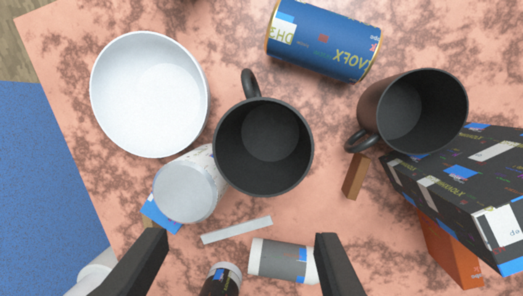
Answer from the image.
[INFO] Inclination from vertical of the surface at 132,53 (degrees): 30 degrees
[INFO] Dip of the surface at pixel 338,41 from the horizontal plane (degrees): 2 degrees
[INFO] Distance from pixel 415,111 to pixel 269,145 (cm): 20.0 cm
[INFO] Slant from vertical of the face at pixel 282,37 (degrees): 62 degrees
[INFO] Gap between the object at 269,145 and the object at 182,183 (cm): 1.6 cm
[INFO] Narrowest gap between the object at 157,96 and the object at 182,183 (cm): 0.7 cm
